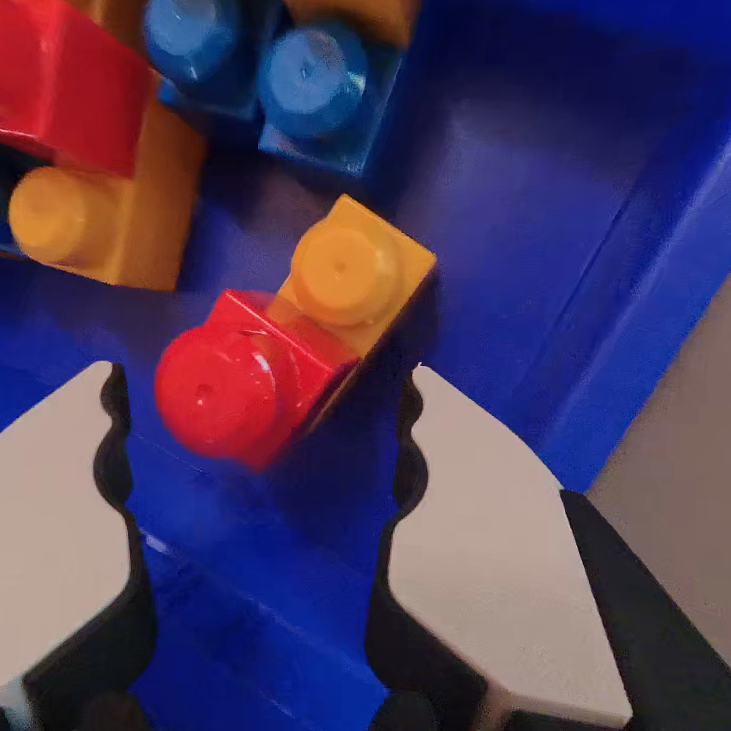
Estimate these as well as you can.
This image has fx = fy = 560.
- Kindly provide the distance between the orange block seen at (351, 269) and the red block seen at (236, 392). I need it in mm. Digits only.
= 48
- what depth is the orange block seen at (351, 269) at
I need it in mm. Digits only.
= 137
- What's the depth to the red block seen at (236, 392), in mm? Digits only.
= 104
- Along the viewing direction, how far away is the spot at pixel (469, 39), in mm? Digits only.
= 187
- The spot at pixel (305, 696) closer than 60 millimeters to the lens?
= no
